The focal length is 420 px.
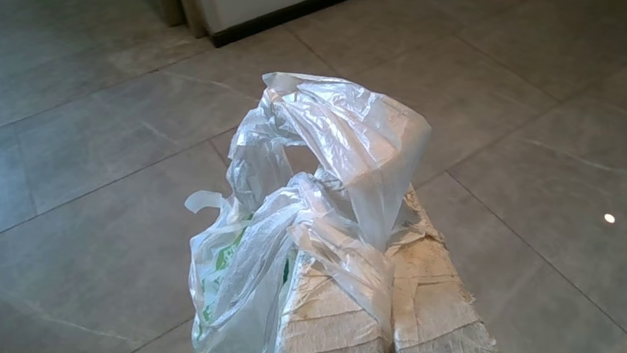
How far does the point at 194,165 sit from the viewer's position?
3.287 ft

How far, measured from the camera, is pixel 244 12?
4.274 feet

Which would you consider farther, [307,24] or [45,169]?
[307,24]

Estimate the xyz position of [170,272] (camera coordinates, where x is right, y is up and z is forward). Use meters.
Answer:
(-0.280, -0.186, 0.819)

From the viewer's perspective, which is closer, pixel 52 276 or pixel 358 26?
pixel 52 276

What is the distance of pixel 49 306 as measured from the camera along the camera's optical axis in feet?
2.581

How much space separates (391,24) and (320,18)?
0.769ft

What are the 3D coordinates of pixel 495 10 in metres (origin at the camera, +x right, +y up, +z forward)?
(0.610, 0.558, 1.393)

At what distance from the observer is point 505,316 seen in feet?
2.368

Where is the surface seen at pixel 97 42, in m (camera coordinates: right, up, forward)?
(-0.702, 0.435, 1.385)

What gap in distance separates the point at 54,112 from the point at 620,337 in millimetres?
1391

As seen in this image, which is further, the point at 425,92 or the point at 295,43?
the point at 295,43

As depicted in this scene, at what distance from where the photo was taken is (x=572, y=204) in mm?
870

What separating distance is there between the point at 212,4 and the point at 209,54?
14.5 cm

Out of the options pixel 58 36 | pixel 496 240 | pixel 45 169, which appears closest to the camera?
pixel 496 240

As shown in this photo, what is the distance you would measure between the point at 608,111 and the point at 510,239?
517 mm

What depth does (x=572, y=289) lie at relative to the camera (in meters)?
0.749

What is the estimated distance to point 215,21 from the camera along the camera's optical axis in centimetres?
127.6

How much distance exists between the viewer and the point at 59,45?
4.543 feet

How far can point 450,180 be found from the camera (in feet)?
3.047

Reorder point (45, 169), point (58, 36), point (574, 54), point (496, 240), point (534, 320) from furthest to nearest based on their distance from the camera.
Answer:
point (58, 36) > point (574, 54) > point (45, 169) > point (496, 240) > point (534, 320)

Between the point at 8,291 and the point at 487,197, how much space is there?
984mm

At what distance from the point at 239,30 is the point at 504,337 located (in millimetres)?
1113
